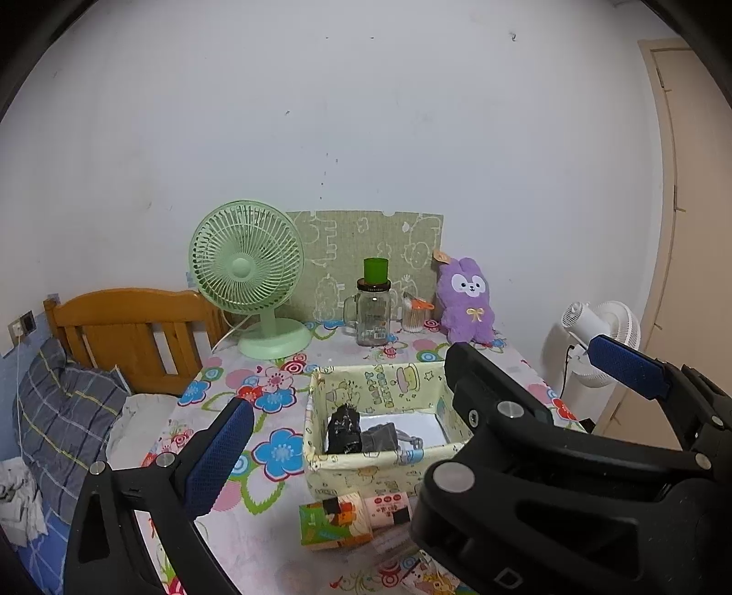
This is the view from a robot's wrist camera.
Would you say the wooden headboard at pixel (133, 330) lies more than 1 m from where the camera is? No.
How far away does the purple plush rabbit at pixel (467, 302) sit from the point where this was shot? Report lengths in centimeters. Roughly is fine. 63 cm.
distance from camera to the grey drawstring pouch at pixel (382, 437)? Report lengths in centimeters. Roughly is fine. 31 cm.
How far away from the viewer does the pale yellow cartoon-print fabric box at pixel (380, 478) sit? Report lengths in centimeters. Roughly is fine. 26 cm.
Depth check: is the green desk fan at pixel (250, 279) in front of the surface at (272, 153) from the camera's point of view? Yes.
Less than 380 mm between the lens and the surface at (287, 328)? No.
